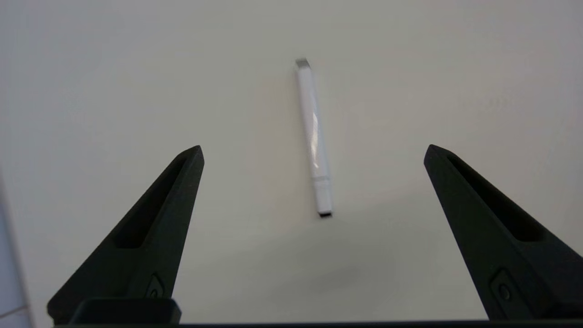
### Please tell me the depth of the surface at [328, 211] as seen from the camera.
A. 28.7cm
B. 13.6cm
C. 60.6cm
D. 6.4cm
A

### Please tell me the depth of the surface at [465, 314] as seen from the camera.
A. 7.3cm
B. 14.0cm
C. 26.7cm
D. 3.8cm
C

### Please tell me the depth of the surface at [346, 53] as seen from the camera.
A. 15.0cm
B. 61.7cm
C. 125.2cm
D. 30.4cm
D

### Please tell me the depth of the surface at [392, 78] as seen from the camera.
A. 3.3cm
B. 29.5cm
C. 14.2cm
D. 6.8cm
B

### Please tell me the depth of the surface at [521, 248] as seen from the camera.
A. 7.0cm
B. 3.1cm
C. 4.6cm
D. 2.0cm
A

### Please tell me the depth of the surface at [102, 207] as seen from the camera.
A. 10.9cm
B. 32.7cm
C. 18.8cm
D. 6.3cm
B

